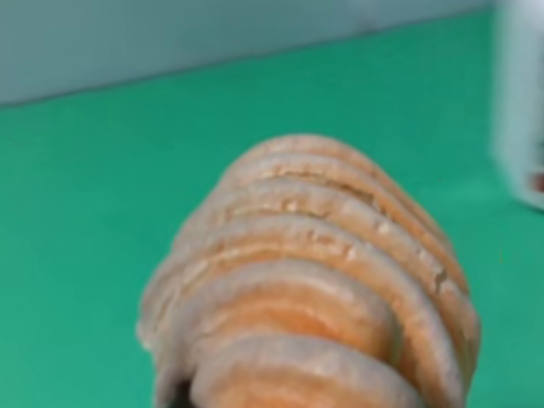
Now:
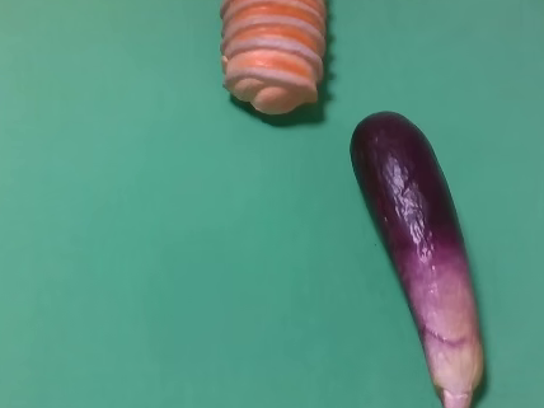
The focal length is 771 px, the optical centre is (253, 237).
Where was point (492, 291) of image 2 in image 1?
out of view
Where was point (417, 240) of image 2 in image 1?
out of view
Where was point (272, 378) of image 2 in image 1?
out of view
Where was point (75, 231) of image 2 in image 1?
out of view
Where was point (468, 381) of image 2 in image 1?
out of view
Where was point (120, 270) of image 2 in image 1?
out of view
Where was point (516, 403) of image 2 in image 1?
out of view
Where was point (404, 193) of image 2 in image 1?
out of view
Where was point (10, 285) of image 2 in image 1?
out of view
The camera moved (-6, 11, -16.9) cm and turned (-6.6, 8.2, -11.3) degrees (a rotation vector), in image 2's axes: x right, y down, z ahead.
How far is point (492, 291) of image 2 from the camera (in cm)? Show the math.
Same point in image 1: out of view, so can't triangulate
Depth by eye ~ 34.6 cm
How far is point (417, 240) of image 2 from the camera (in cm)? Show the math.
Same point in image 1: out of view, so can't triangulate
Depth by eye ~ 31.8 cm
